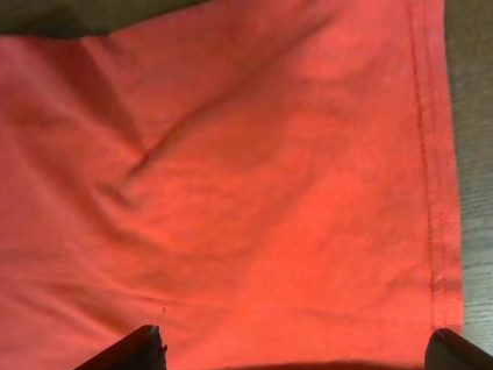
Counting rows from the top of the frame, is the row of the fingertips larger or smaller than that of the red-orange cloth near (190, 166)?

The row number is larger for the fingertips.

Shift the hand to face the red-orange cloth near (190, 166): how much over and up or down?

To point right at the red-orange cloth, I need to shift 57 mm to the left and 6 mm up.

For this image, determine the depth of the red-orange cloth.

The camera sees the red-orange cloth at a depth of 205 mm.

